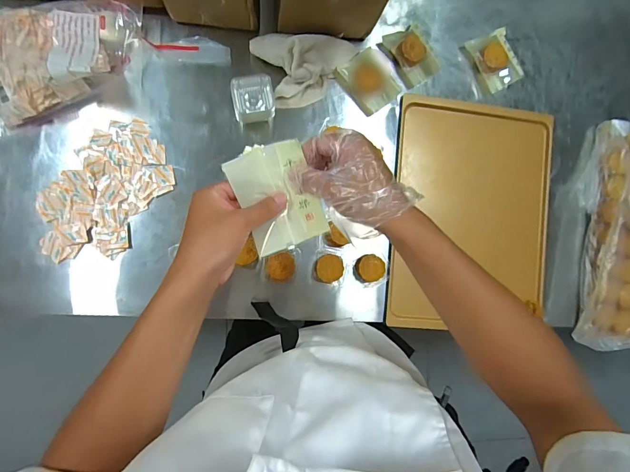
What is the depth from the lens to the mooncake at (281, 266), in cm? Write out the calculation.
Edges: (280, 252), (280, 282)
Physical span across the view ~ 5.1 cm
Apparent span = 282 - 252 = 30 px
Focal length ~ 380 px
Distance from the camera = focal length * physical span / apparent span = 380 * 5.1 / 30 = 64.6 cm
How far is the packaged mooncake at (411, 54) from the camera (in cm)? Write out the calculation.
Edges: (388, 33), (423, 82)
Physical span across the view ~ 11.0 cm
Apparent span = sqrt((423 - 388)**2 + (82 - 33)**2) = 60 px
Distance from the camera = focal length * physical span / apparent span = 380 * 11.0 / 60 = 69.7 cm
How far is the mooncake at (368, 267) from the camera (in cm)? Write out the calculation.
Edges: (354, 268), (386, 268)
Physical span across the view ~ 5.6 cm
Apparent span = 386 - 354 = 32 px
Distance from the camera = focal length * physical span / apparent span = 380 * 5.6 / 32 = 66.5 cm
